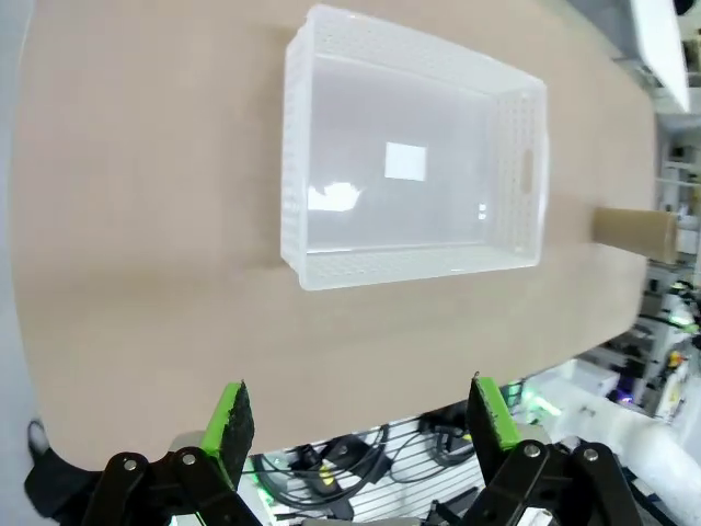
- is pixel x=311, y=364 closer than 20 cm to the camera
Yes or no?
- No
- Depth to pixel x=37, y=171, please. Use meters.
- Roughly 0.234 m from the viewpoint.
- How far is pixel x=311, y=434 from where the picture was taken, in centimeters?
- Pixel x=311, y=434 sits about 40.2 cm away.
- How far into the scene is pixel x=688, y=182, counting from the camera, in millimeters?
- 2490 mm, roughly.
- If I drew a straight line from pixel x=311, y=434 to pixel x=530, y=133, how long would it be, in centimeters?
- Close to 41.1 cm.
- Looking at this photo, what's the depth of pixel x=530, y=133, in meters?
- It's roughly 0.398 m from the lens.
